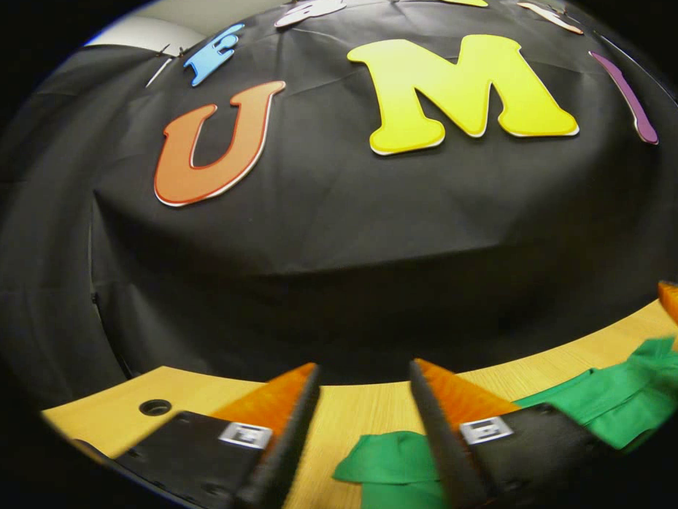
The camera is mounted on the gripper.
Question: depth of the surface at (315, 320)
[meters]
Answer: Approximately 0.308 meters.

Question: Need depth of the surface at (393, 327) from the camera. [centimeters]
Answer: About 28.3 centimeters from the camera.

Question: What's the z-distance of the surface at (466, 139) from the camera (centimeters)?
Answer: The depth is 23.2 centimeters.

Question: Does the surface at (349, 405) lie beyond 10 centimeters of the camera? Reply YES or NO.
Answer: YES.

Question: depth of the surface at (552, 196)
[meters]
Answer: 0.196 meters, roughly.

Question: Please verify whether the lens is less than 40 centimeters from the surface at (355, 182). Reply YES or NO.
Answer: YES.

